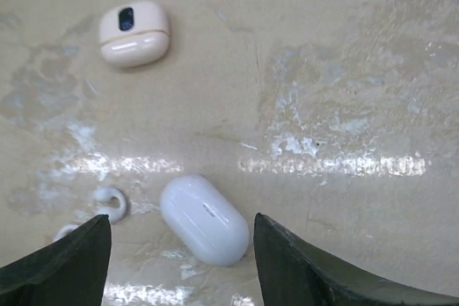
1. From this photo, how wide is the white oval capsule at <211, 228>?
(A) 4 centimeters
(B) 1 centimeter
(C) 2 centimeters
A
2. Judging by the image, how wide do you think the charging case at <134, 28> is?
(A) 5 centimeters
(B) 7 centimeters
A
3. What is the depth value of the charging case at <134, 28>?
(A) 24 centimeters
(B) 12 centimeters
A
